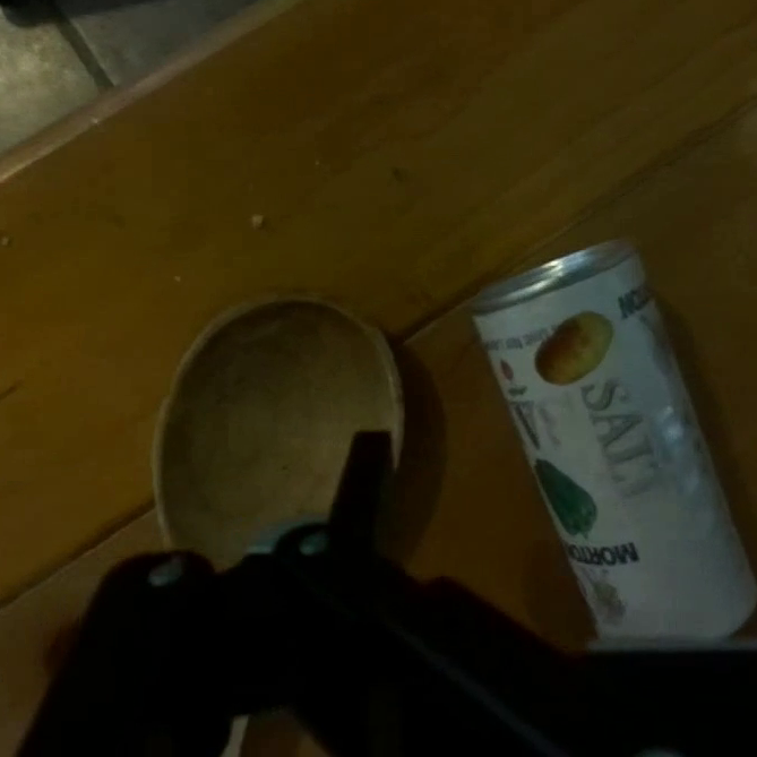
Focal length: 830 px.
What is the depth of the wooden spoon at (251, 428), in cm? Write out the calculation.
Real size ≈ 6.0 cm
Edges: (153, 480), (394, 355)
Size in the image = √((394 − 153)² + (480 − 355)²) = 271 px
Depth = focal length × real size / size in the image = 830 × 6.0 / 271 = 18.4 cm
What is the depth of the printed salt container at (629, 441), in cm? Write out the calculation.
Real size ≈ 3.8 cm
Edges: (537, 488), (700, 426)
Size in the image = √((700 − 537)² + (488 − 426)²) = 174 px
Depth = focal length × real size / size in the image = 830 × 3.8 / 174 = 18.1 cm
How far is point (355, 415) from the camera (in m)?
0.195
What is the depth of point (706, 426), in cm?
22.0
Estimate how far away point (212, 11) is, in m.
0.991
